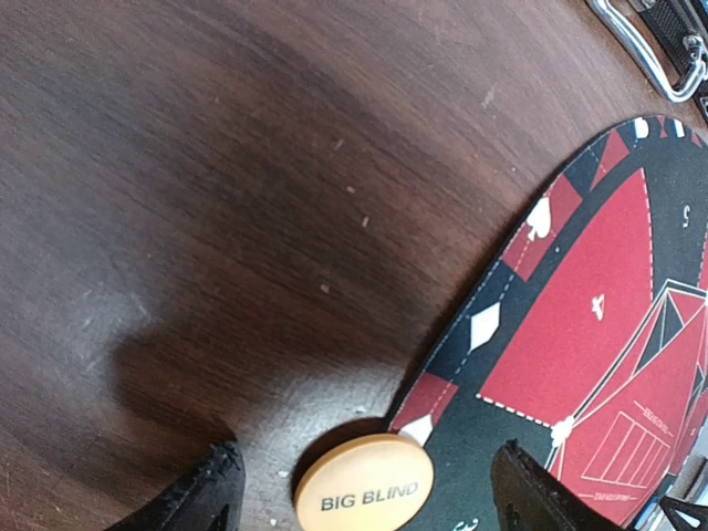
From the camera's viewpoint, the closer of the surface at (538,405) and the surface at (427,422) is the surface at (427,422).
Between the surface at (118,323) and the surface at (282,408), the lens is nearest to the surface at (118,323).
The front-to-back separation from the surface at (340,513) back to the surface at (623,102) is 0.03 metres.
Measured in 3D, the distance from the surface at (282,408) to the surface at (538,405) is 0.10 metres.
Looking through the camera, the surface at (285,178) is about 0.09 metres away.
